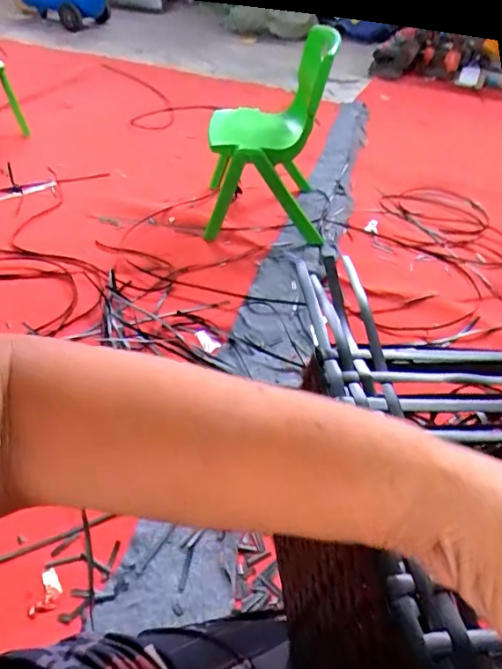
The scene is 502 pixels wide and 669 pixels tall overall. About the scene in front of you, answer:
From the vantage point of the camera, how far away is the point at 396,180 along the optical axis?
174.4 centimetres

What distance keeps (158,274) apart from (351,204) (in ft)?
2.33

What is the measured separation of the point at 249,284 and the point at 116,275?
14.00 inches

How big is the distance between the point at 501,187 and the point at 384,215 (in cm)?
58.3

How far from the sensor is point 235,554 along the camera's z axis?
31.28 inches

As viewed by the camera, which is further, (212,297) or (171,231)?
(171,231)

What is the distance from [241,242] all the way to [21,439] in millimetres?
1236

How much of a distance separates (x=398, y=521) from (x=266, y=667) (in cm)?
24.7

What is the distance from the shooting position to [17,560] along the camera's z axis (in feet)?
2.50

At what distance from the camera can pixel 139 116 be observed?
223.5 cm

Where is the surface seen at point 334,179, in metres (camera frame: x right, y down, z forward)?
(0.307, -0.573, 1.825)

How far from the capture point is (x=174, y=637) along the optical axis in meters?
0.39

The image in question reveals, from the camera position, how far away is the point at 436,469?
0.18 metres

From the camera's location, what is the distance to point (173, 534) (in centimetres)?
80.1

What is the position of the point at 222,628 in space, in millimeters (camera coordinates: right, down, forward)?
(-23, 237, 398)

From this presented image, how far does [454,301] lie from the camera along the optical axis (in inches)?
52.40

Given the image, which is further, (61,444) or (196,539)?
(196,539)

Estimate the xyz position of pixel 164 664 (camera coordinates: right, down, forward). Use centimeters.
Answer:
(-6.3, 24.0, 36.1)

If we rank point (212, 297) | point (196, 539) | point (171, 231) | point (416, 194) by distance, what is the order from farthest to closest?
point (416, 194) → point (171, 231) → point (212, 297) → point (196, 539)

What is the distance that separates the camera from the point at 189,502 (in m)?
0.23

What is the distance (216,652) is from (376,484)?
0.27m

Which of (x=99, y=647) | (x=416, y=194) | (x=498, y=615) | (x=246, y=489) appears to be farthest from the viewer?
(x=416, y=194)

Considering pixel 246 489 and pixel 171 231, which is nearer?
pixel 246 489
